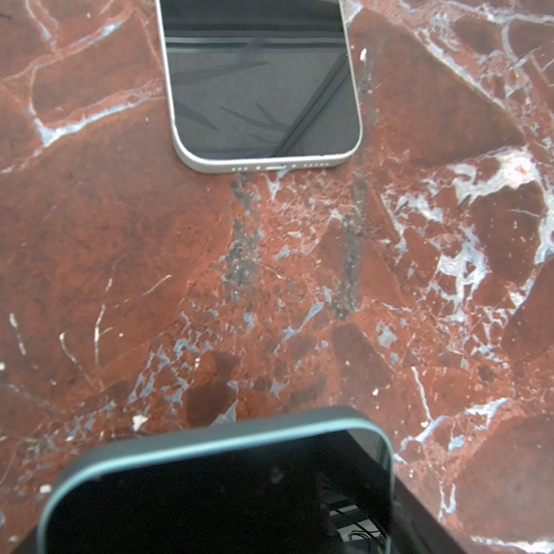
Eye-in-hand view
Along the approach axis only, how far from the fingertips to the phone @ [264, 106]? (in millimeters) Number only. 73
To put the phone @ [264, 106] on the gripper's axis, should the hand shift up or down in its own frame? up
